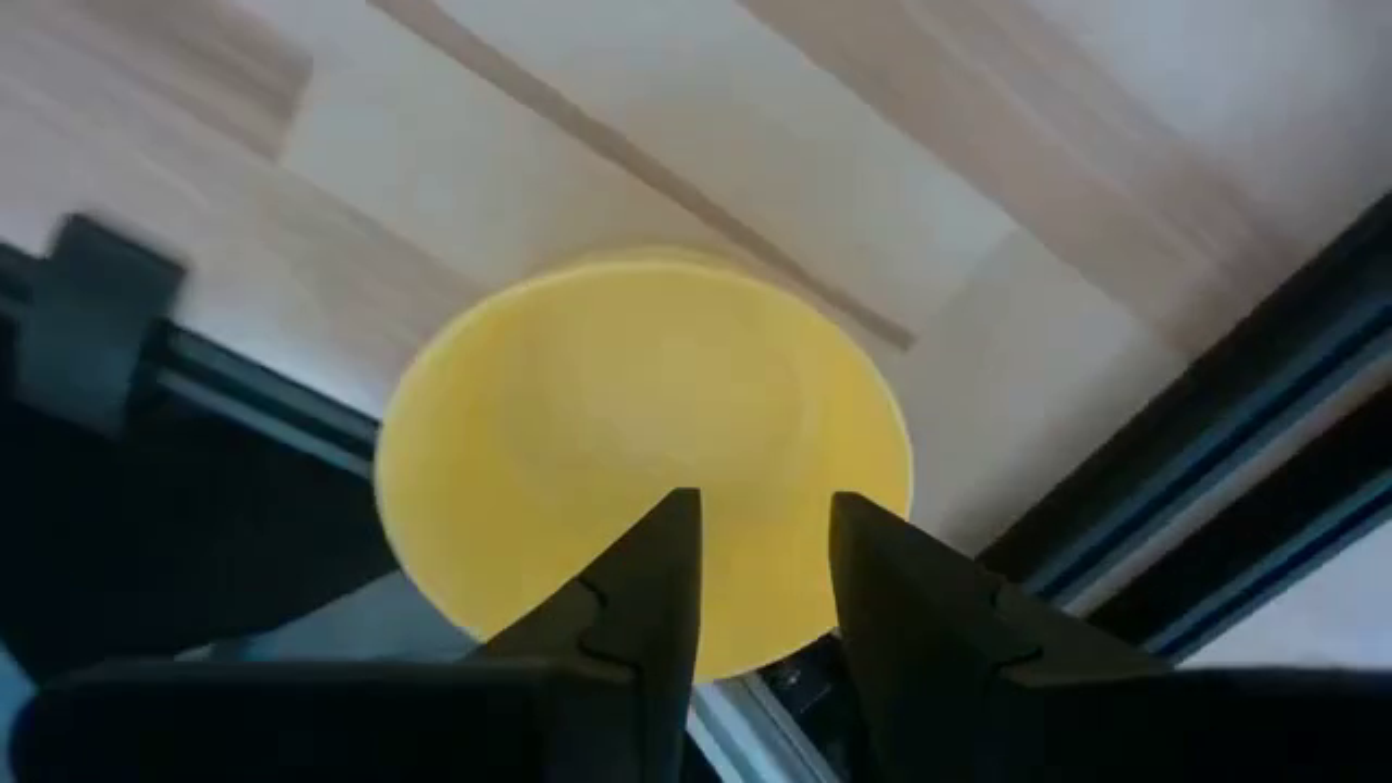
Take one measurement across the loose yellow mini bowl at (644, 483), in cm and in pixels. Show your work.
Physical size ≈ 11.5 cm
Opposite edges: (387, 408), (910, 510)
Apparent size = √((910 - 387)² + (510 - 408)²) = 533 px
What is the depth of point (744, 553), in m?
0.196
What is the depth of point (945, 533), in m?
0.227
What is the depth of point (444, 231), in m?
0.176
